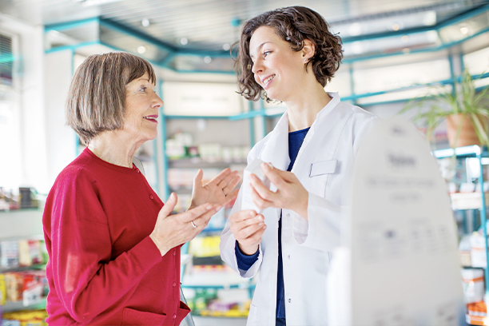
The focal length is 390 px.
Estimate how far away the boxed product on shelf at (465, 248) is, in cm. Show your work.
Endpoints: (464, 235), (465, 266)
Real size ≈ 29.9 cm
Size in pixels = √((465 − 464)² + (266 − 235)²) = 31 px
Distance from the camera = focal length × real size ÷ size in pixels = 390 × 29.9 ÷ 31 = 376.2 cm
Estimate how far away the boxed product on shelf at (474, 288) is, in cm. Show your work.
Endpoints: (472, 268), (476, 302)
Real size ≈ 32.5 cm
Size in pixels = √((476 − 472)² + (302 − 268)²) = 34 px
Distance from the camera = focal length × real size ÷ size in pixels = 390 × 32.5 ÷ 34 = 372.8 cm
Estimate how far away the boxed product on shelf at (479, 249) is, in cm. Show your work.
Endpoints: (477, 231), (479, 267)
Real size ≈ 33.7 cm
Size in pixels = √((479 − 477)² + (267 − 231)²) = 36 px
Distance from the camera = focal length × real size ÷ size in pixels = 390 × 33.7 ÷ 36 = 365.1 cm
